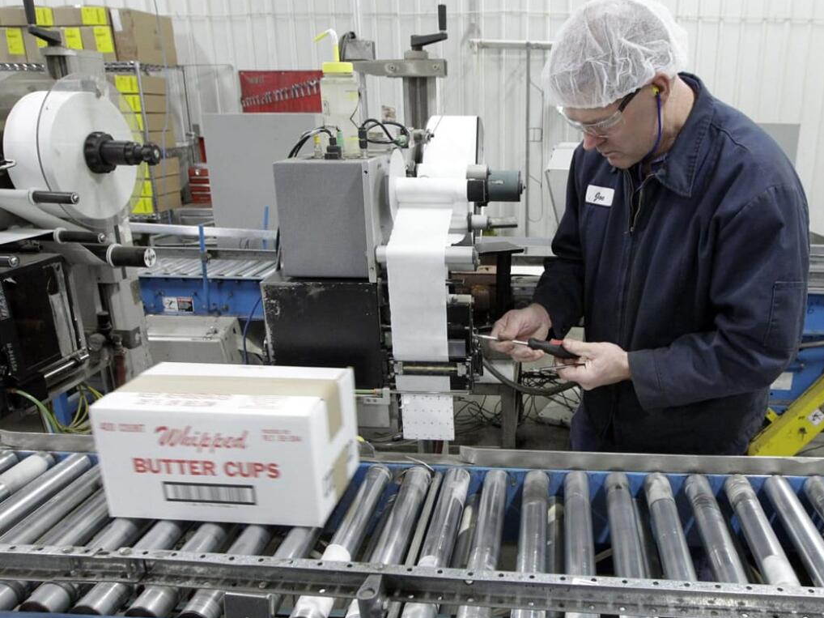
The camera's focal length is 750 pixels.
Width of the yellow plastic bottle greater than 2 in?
yes
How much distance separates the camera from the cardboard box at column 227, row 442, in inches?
roughly 40.6 in
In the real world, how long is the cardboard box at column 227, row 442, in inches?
roughly 14.3 in
